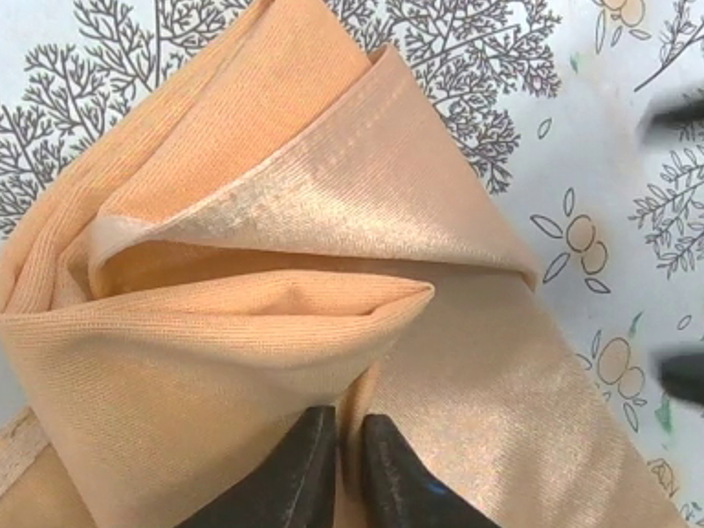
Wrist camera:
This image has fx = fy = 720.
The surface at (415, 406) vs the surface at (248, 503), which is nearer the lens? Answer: The surface at (248, 503).
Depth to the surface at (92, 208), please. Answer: Approx. 12.0 centimeters.
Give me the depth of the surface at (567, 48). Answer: Approx. 18.0 centimeters.
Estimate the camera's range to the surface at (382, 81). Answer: Approx. 13.1 centimeters.
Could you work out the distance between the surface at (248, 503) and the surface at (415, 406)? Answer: Approx. 7.2 centimeters.
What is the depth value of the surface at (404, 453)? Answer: Approx. 11.2 centimeters.
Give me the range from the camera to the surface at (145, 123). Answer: Approx. 13.0 centimeters.
